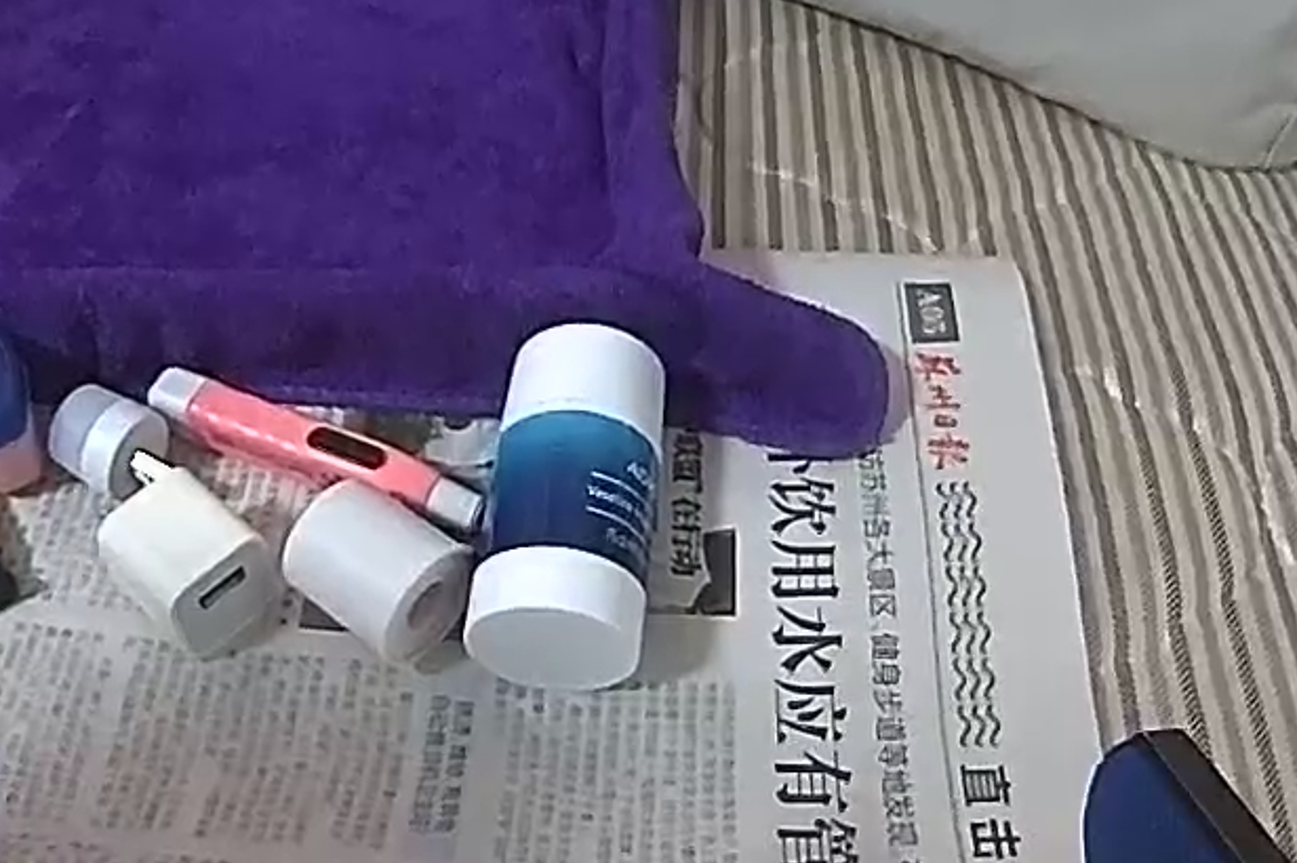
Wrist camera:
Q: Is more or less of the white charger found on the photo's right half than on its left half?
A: less
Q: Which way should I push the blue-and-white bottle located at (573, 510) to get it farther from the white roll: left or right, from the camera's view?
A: right
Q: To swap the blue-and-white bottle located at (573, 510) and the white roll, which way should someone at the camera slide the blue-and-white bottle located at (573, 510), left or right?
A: left
